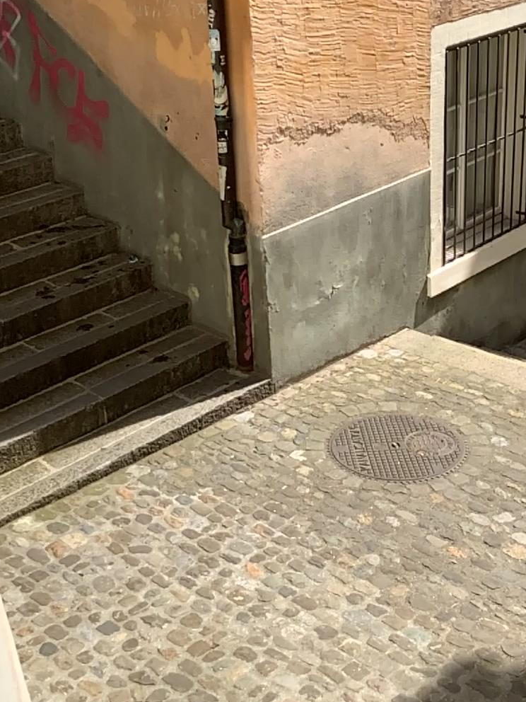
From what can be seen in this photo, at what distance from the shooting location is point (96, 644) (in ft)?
14.7

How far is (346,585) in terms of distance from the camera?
16.1ft

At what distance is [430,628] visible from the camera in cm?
458

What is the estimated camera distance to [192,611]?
4723 mm

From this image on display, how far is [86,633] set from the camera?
15.0 feet
